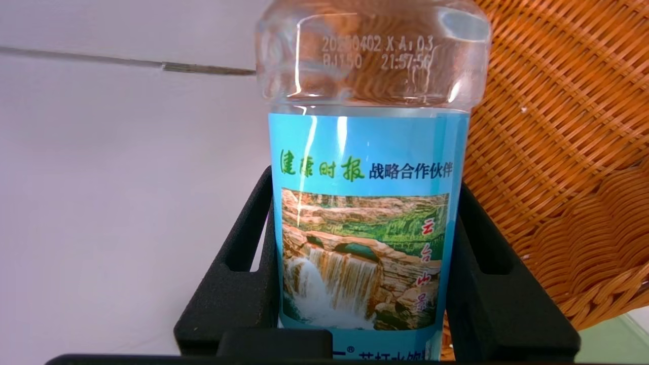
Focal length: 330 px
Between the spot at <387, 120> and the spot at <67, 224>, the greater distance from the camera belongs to the spot at <67, 224>.
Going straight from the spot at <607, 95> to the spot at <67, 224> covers 43 cm.
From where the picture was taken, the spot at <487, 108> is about 24 cm away.
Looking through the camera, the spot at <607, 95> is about 19 cm away.
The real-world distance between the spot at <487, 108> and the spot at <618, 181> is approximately 9 cm.
